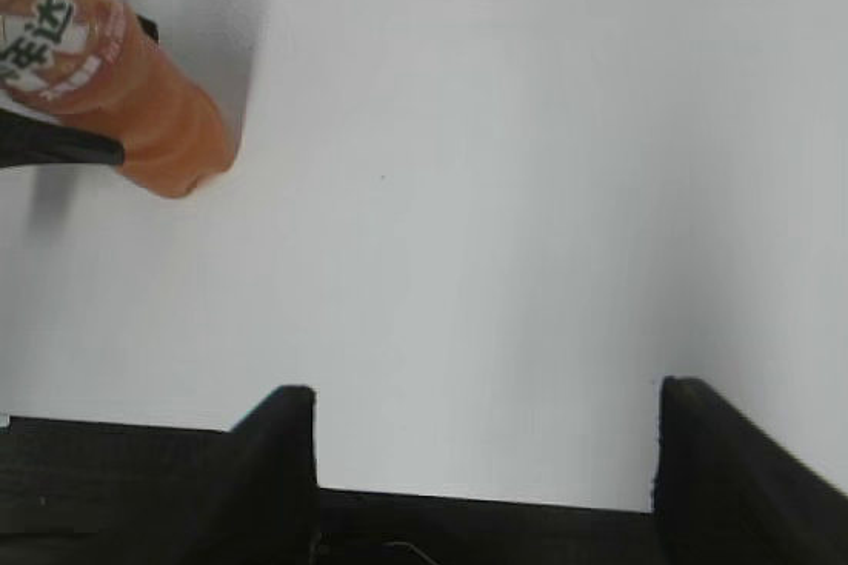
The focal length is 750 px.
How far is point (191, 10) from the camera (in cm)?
44.0
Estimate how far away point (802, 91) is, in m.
0.406
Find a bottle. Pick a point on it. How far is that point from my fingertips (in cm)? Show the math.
Where the fingertips would meet: pixel (488, 441), depth ≈ 12.1 cm
Bottle: pixel (80, 63), depth ≈ 29.4 cm
Forward = object depth − fingertip depth = 29.4 − 12.1 = 17.3 cm
Right of the fingertips ≈ -15.9 cm
Down from the fingertips ≈ -11.0 cm
Total distance = √(forward² + right² + down²) = √(17.3² + (-15.9)² + (-11.0)²) = 25.9 cm
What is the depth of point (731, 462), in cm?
9.2
